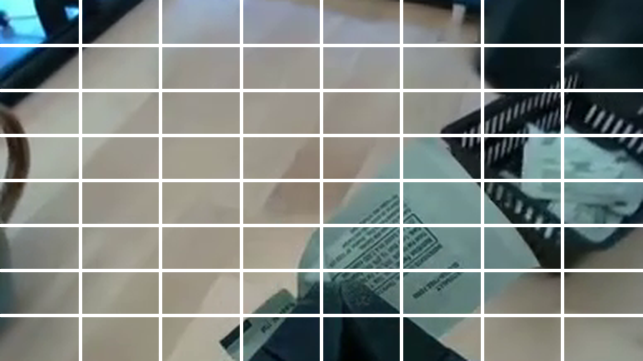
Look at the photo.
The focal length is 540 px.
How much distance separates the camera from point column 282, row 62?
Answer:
Roughly 48.9 centimetres from the viewpoint.
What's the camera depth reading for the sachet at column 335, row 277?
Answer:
It's 11.0 centimetres away.
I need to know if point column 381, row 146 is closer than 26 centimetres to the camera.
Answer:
no
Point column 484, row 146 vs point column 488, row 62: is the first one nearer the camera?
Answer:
no
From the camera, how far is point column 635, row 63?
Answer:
About 8.6 centimetres from the camera.
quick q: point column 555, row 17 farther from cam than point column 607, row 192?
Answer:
no
